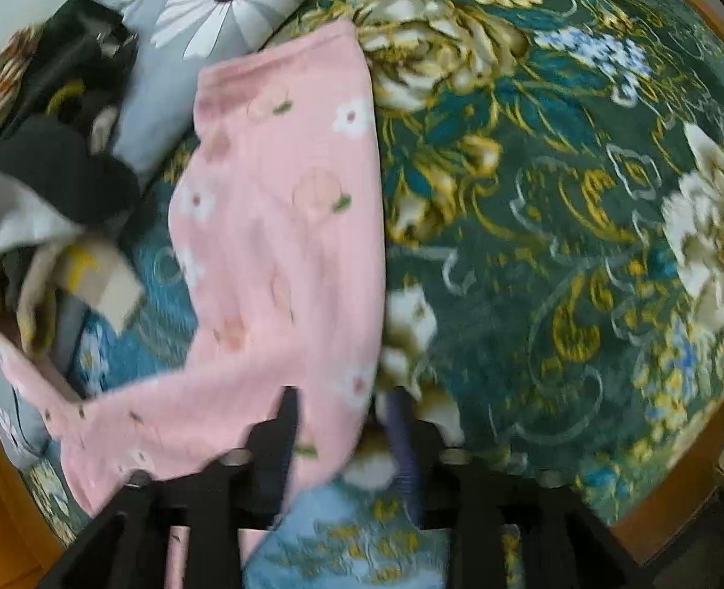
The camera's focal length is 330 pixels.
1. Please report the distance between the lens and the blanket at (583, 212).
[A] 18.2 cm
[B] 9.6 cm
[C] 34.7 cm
[A] 18.2 cm
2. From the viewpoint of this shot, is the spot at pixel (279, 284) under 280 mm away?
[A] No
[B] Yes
[B] Yes
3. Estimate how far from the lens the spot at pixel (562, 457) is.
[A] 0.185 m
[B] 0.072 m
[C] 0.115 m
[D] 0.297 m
[A] 0.185 m
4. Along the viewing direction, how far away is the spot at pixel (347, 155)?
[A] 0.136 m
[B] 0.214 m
[B] 0.214 m
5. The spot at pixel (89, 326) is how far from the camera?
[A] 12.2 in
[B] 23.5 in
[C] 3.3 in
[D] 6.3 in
[A] 12.2 in
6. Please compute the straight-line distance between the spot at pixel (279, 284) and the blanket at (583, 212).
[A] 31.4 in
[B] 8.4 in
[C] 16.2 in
[B] 8.4 in
